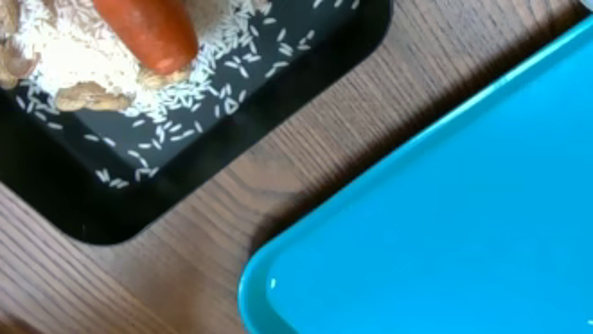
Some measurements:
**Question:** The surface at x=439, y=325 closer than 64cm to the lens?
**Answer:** Yes

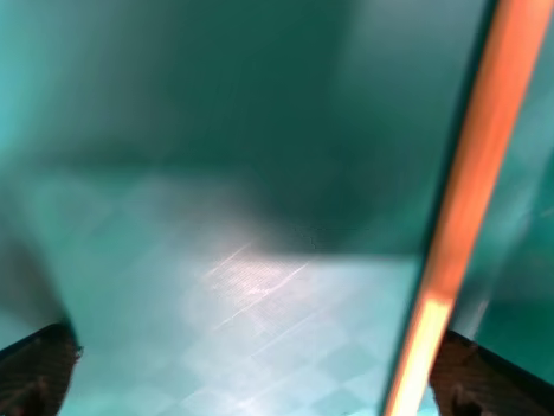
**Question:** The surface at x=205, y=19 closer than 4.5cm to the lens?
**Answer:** No

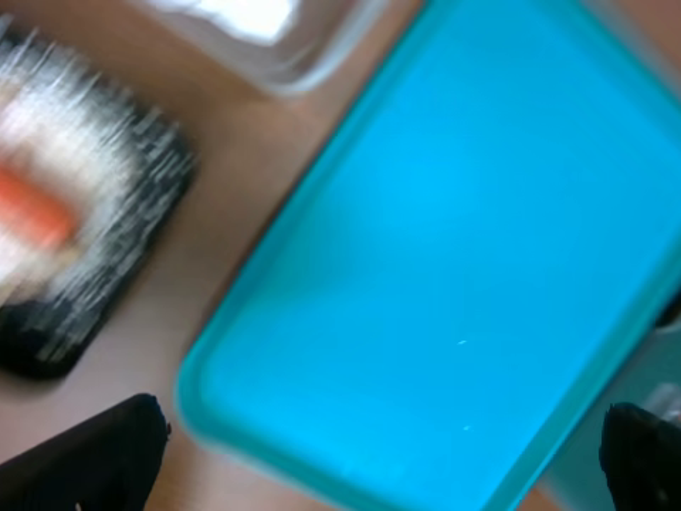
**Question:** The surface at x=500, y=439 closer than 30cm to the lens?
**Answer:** No

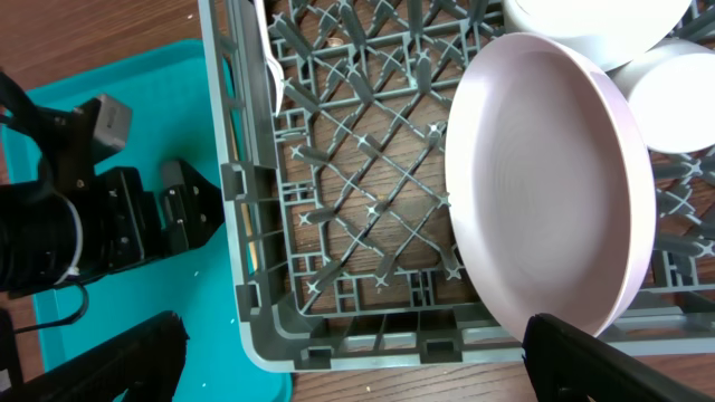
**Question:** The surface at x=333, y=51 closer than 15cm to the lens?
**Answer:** No

